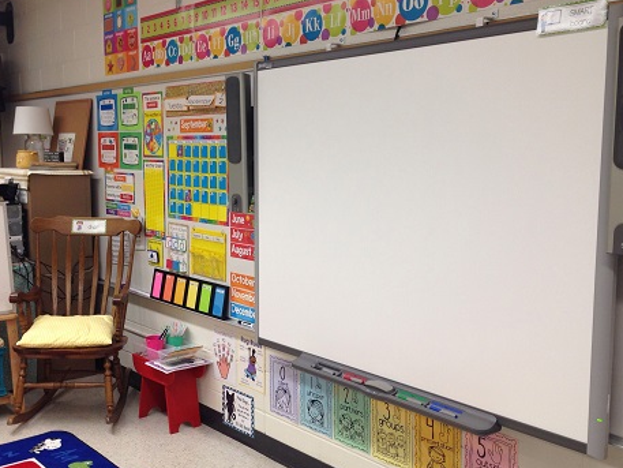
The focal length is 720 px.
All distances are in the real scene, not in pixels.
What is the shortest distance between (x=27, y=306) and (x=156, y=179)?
0.96 m

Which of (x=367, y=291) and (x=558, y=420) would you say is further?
(x=367, y=291)

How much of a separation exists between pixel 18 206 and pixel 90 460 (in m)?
1.85

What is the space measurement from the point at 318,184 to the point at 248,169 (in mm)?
477

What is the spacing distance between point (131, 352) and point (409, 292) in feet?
7.82

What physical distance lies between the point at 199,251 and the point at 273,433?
3.21 feet

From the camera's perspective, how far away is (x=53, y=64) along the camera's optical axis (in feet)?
15.7

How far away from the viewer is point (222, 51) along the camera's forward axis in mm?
3368

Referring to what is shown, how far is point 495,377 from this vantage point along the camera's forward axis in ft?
7.38

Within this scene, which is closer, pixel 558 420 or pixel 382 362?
pixel 558 420

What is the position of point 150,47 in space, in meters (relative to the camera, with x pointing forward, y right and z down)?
(3.87, -0.87, -1.01)

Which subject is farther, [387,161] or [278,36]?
[278,36]

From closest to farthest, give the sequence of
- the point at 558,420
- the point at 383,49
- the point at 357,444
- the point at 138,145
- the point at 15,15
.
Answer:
the point at 558,420 < the point at 383,49 < the point at 357,444 < the point at 138,145 < the point at 15,15

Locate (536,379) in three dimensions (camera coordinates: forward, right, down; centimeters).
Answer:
(214, 66, 43)

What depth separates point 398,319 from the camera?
2529 mm

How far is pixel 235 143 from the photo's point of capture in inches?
124

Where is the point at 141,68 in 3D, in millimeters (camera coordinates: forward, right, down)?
(3962, -941, -911)

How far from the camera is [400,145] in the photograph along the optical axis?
2458 millimetres

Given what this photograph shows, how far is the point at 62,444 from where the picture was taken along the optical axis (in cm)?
341

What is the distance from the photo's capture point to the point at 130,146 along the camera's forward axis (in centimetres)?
415

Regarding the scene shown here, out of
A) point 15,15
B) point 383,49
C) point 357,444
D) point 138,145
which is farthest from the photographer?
point 15,15

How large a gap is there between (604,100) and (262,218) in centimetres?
154

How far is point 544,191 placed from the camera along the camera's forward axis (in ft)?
6.82
